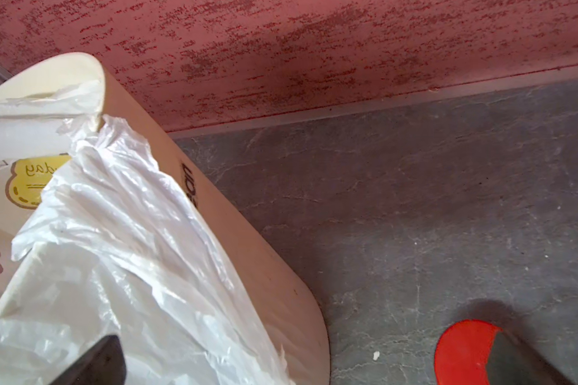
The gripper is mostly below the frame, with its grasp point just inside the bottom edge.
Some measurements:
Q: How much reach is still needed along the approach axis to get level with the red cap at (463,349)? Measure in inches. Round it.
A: 5 inches forward.
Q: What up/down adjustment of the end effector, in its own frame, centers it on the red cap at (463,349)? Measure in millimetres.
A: The gripper should go 169 millimetres down.
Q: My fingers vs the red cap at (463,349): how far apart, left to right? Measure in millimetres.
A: 121 millimetres right or so.
